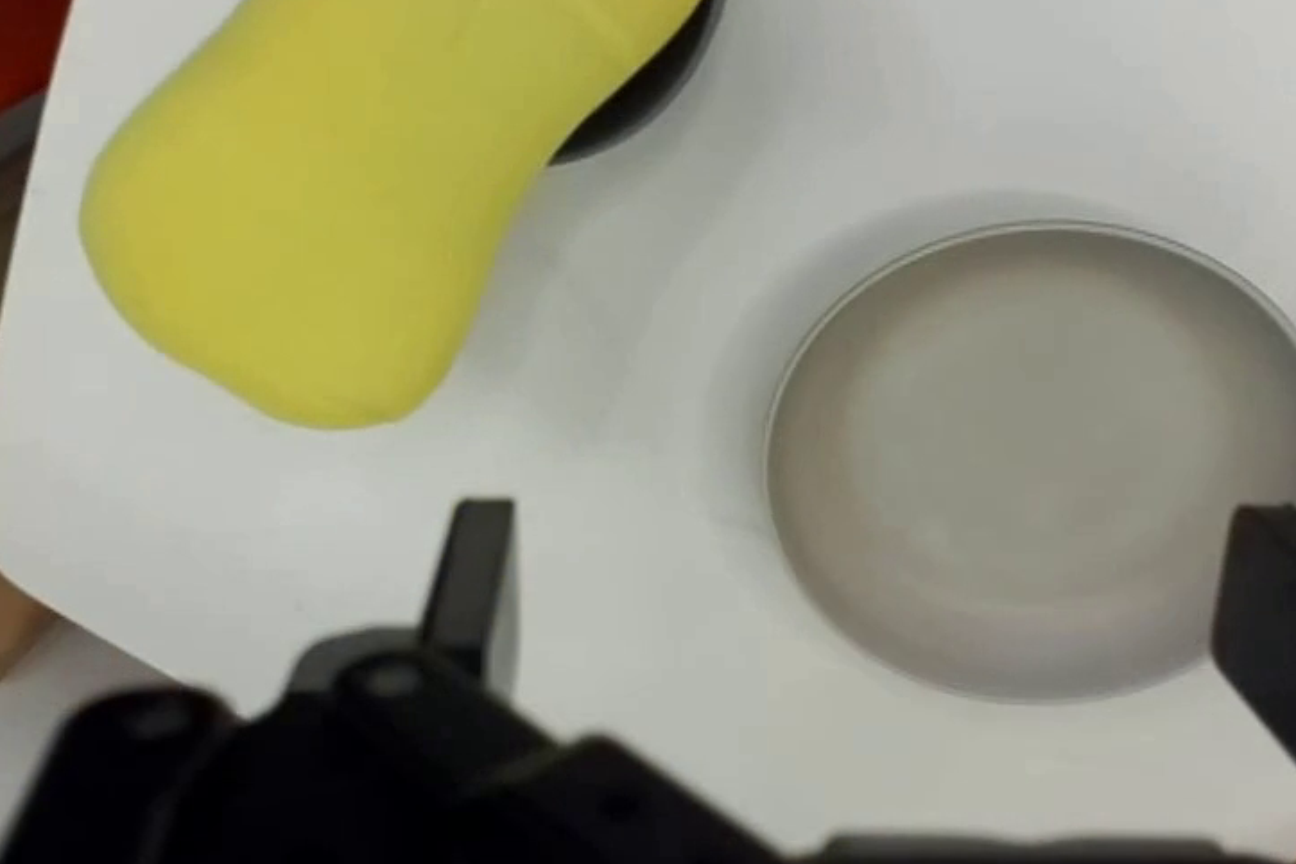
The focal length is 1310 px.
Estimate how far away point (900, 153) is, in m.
0.536
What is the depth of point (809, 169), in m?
0.546
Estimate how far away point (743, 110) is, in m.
0.540
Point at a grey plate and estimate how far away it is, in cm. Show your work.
Position in the image: (1049, 393)
Opposite edges: (871, 653), (1207, 259)
Apparent size = √((1207 - 871)² + (653 - 259)²) = 518 px
Real size ≈ 22.3 cm
Depth = focal length × real size / apparent size = 1310 × 22.3 / 518 = 56.4 cm
